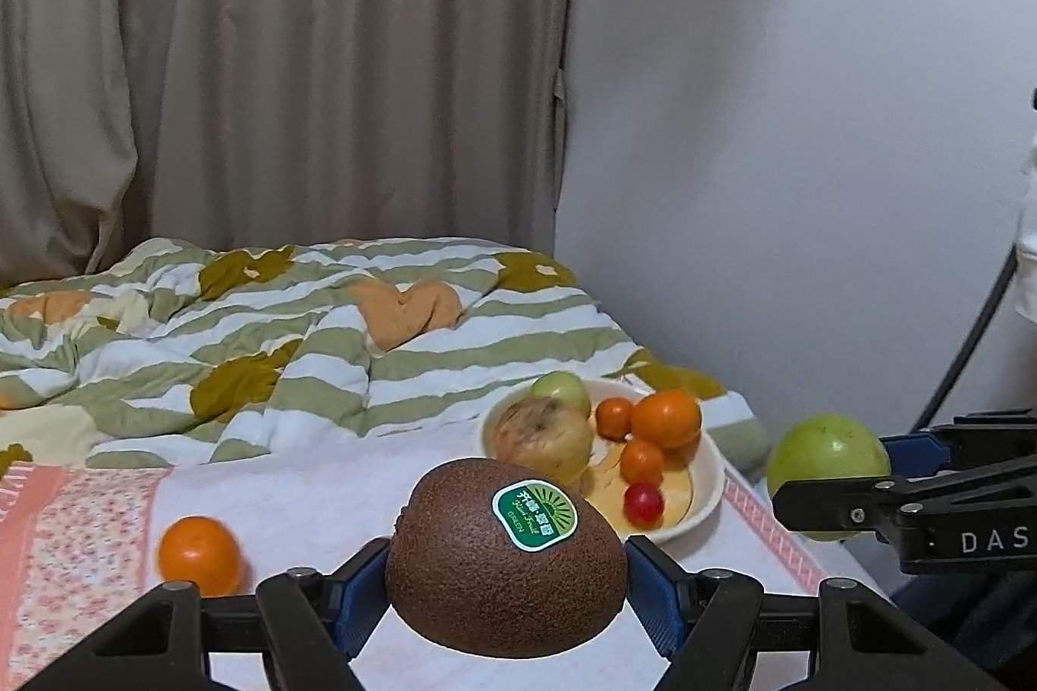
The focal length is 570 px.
Operator: If the camera may only move in a straight line, which of the kiwi at column 462, row 582 or the red cherry tomato at column 644, row 499 is the longer trip to bump?
Robot: the red cherry tomato
Operator: If this photo were rotated 90 degrees counterclockwise, would the kiwi at column 462, row 582 be above or below the red cherry tomato at column 644, row 499?
Robot: below
Operator: Suppose the red cherry tomato at column 644, row 499 is pushed on its left side, camera view. Does it slide toward the kiwi at column 462, row 582?
Robot: no
Operator: Would a camera move just long enough to touch the red cherry tomato at column 644, row 499 be too short to touch the kiwi at column 462, row 582?
Robot: no
